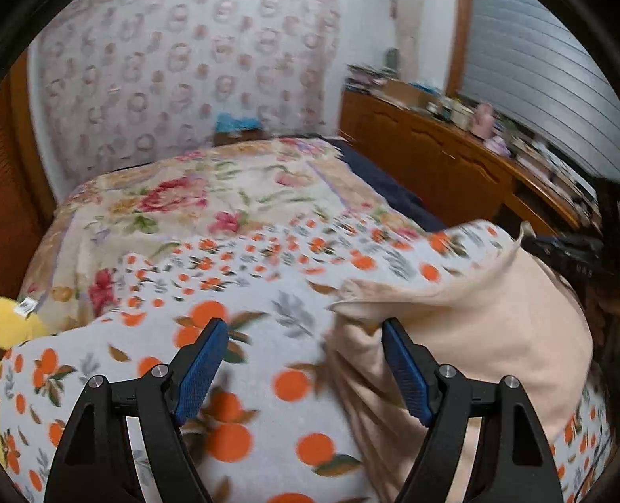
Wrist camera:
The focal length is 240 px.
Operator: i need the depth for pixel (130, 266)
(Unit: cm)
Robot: 39.6 cm
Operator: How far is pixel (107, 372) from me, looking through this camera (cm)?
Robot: 11.0 cm
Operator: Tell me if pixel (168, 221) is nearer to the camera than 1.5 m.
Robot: Yes
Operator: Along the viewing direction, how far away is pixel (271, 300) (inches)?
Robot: 6.8 in
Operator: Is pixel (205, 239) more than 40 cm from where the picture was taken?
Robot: Yes
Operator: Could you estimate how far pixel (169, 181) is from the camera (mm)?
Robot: 830 mm
